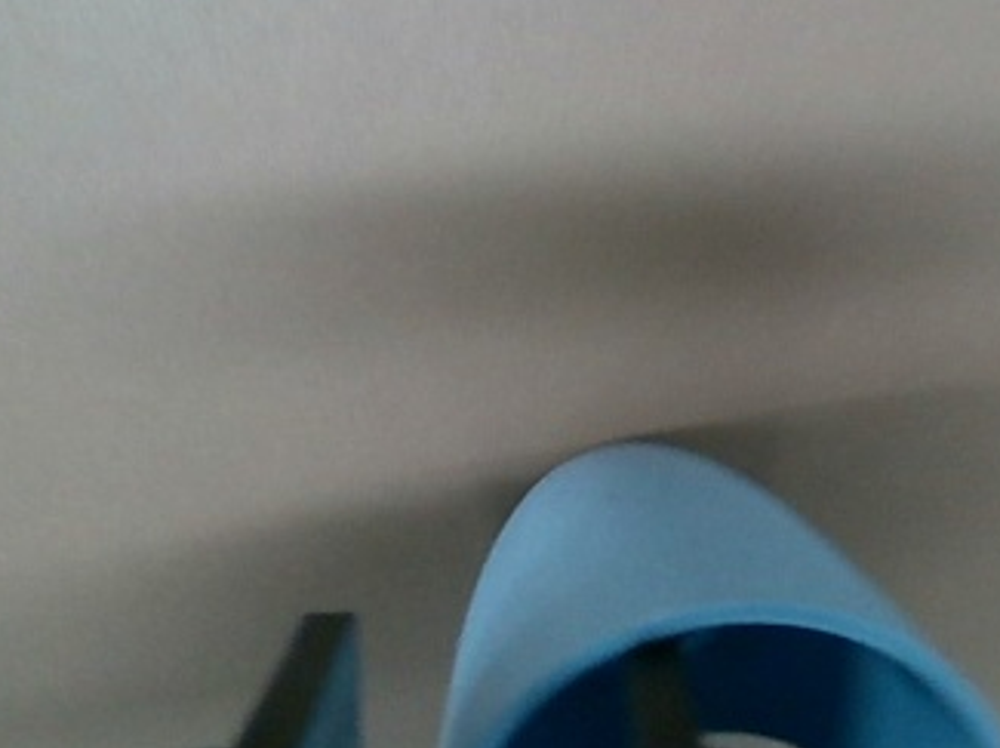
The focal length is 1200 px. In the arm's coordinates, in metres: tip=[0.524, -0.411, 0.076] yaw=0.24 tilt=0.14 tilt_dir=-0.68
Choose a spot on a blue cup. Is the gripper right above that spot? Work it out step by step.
Blue cup: pixel (644, 543)
Spot straight below the gripper: (485, 682)
Error right in the picture ≈ 0.023 m
Error up in the picture ≈ 0.017 m
Picture right, in the arm's axes = (cos(yaw), sin(yaw)) = (cos(0.24), sin(0.24)) = (0.971, 0.238)
Picture up, in the arm's axes = (-sin(yaw), cos(yaw)) = (-0.238, 0.971)
Move = error right × picture right + error up × picture up = 0.023 × (0.971, 0.238) + 0.017 × (-0.238, 0.971) = (0.018, 0.022) m
New position = tip + move = (0.524, -0.411) + (0.018, 0.022) = (0.542, -0.389) m
Length of the move = √(0.018² + 0.022²) = 0.028 m
Lined up (within 0.02 m)? 0.028 ≥ 0.02, so no
